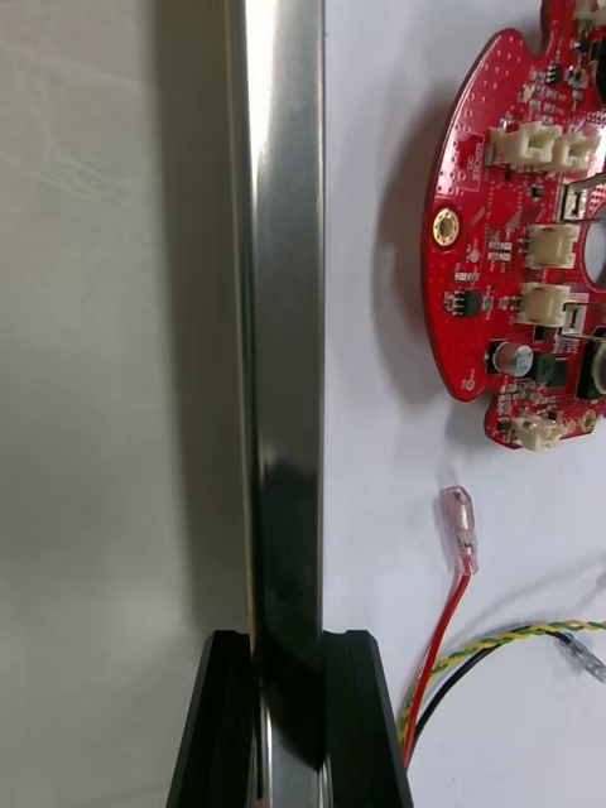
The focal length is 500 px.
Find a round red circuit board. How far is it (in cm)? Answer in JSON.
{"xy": [474, 273], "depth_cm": 10.3}
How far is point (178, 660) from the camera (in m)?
0.110
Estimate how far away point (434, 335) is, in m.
0.103
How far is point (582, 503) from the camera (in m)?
0.146
